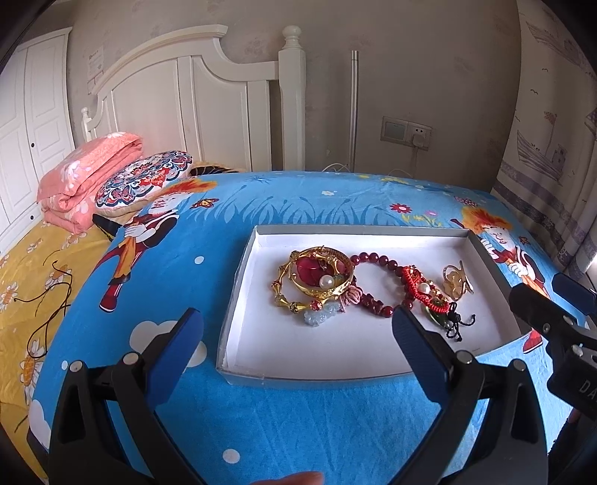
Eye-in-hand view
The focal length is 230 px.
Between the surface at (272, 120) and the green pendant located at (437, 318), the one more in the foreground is the green pendant located at (437, 318).
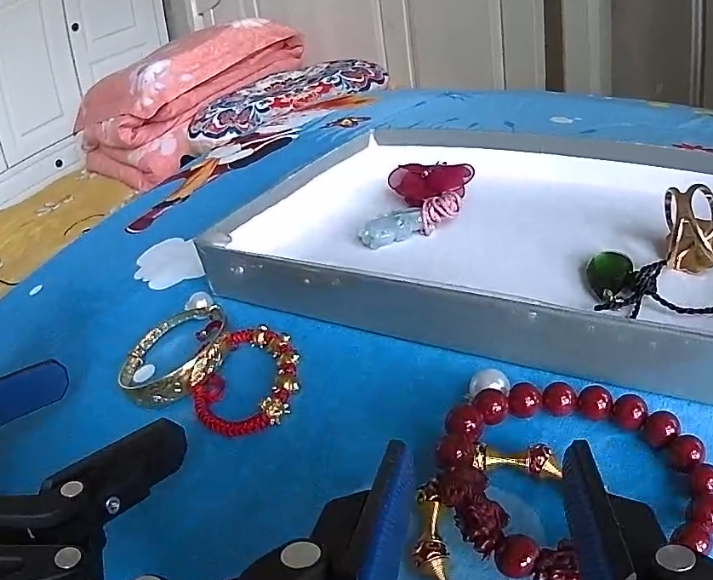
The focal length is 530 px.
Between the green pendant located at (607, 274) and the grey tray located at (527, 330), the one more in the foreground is the grey tray.
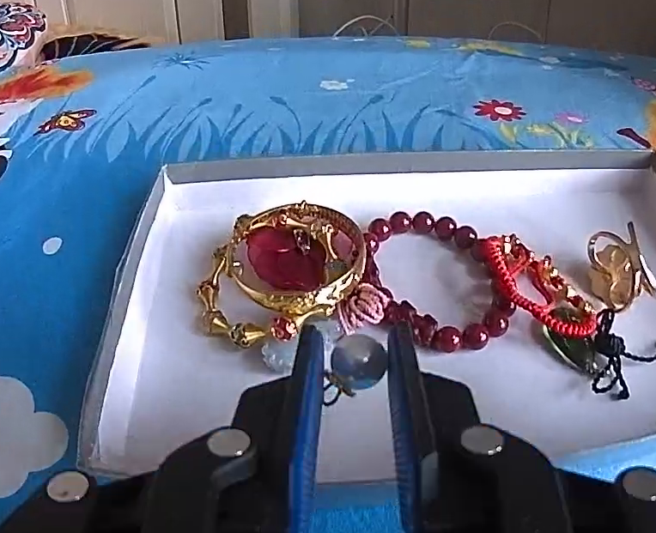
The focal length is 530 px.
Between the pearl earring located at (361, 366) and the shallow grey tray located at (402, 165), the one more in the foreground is the pearl earring.
